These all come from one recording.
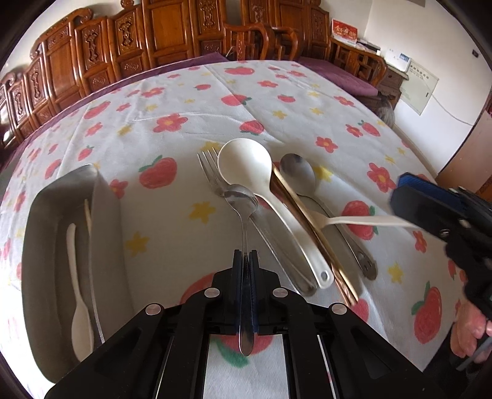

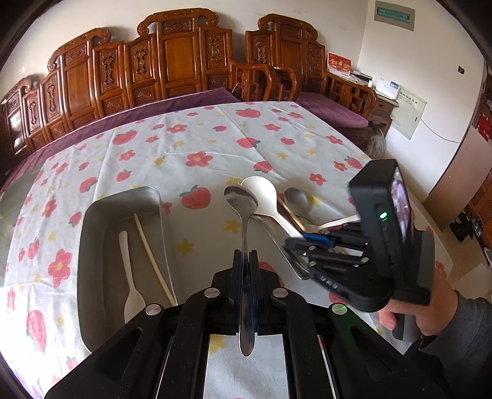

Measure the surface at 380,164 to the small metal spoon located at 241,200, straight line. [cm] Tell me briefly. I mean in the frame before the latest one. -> About 23.8 centimetres.
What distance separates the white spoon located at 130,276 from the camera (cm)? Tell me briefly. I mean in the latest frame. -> The white spoon located at 130,276 sits about 19.9 centimetres away.
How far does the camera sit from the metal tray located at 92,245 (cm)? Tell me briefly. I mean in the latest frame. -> Around 19.3 centimetres.
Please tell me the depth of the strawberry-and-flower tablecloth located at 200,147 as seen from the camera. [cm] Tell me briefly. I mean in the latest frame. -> Depth: 39.3 centimetres.
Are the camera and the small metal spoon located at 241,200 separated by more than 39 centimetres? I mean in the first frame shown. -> no
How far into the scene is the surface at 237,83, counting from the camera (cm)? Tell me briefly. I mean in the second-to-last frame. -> It's about 34.3 centimetres away.
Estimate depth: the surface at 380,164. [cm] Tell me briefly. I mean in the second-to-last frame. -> Its depth is about 23.9 centimetres.
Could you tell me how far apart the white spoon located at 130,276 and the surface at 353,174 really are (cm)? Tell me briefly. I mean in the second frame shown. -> That's roughly 46.1 centimetres.
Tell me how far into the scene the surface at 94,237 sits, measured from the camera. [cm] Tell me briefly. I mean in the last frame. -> It's 20.4 centimetres away.
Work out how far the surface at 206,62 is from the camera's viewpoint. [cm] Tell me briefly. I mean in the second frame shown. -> Somewhere near 91.4 centimetres.
